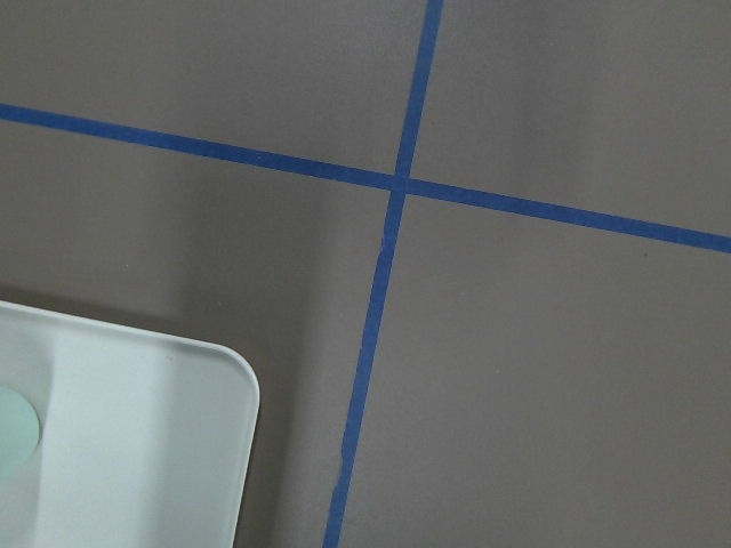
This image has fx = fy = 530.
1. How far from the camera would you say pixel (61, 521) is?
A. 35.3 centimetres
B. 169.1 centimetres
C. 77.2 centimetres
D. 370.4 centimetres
A.
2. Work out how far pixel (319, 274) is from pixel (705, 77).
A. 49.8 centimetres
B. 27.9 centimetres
B.
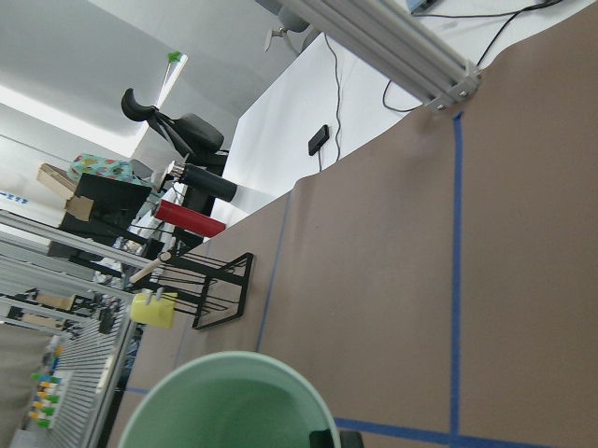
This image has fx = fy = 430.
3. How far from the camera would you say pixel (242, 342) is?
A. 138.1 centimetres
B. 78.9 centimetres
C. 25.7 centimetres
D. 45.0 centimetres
B.
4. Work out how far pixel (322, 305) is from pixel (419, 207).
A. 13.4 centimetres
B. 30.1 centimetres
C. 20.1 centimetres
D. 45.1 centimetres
C.
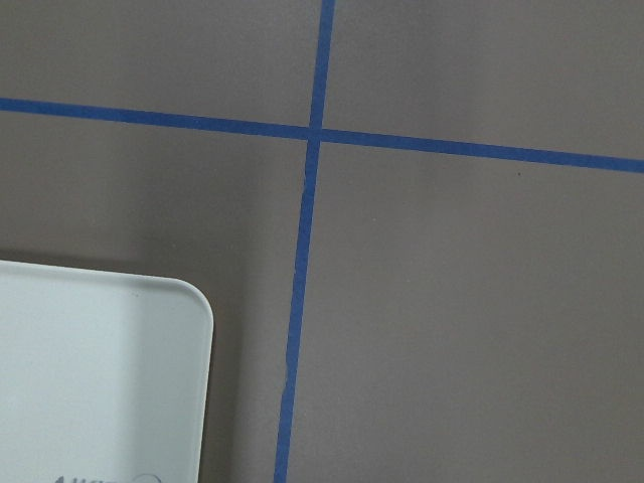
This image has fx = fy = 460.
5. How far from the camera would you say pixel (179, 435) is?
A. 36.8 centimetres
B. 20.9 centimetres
A.
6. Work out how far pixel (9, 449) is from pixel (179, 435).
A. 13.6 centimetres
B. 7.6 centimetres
A.
